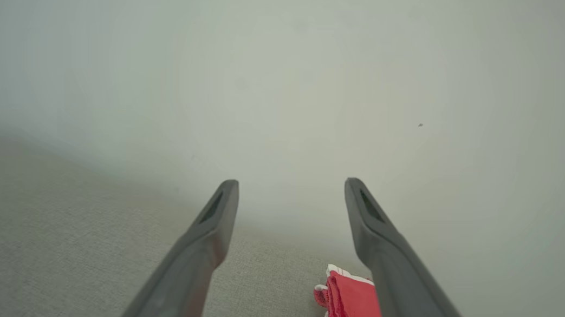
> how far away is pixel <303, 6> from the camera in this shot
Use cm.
41.6
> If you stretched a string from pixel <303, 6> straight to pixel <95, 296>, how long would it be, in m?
0.446
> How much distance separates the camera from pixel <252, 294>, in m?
0.292
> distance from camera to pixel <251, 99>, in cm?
47.7
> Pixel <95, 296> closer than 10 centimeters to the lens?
no
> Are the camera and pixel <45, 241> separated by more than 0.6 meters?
no
